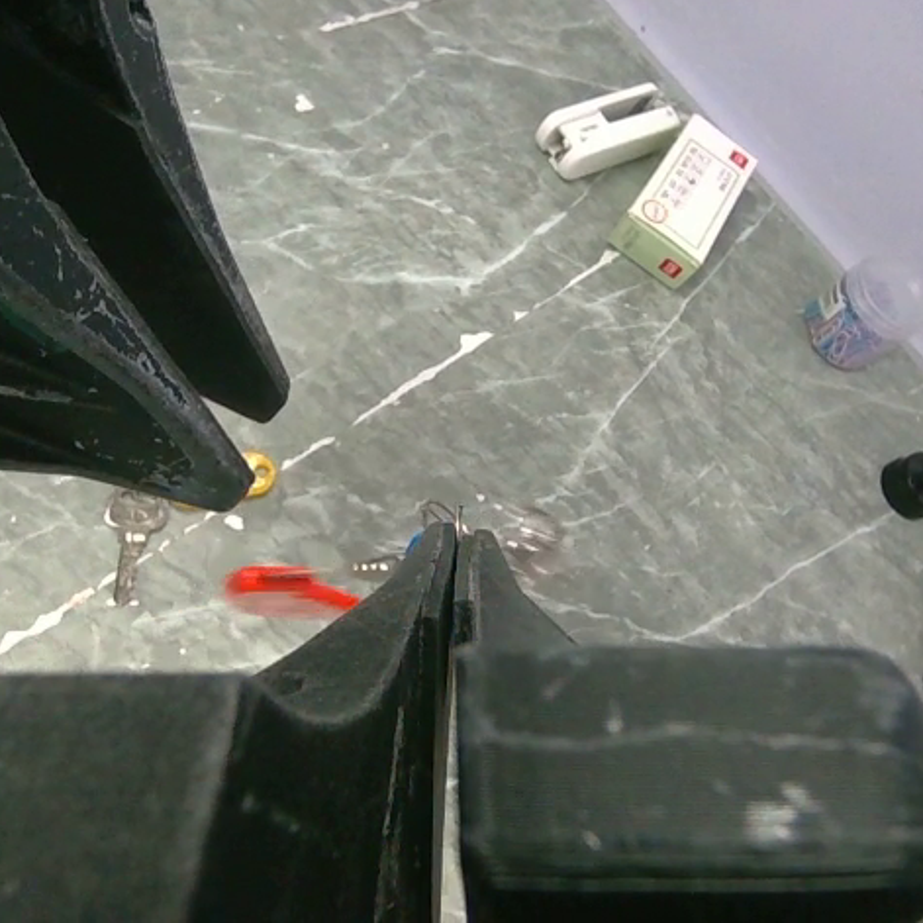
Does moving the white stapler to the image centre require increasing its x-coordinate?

No

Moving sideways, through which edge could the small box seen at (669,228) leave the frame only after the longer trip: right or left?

Left

